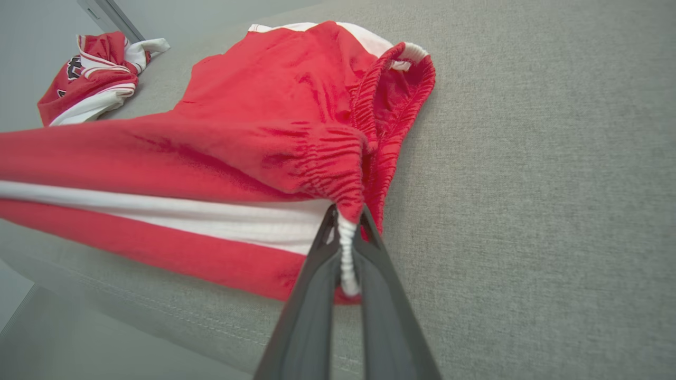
Give me the direct distance from the point at (426, 245) to the point at (513, 221). Use millimetres.
The distance is about 49 millimeters.

Is the point at (509, 352) more than 200 millimeters from where the picture was taken?
No

What's the range from the camera to the point at (403, 62) in millimetres?
Maybe 194 millimeters.

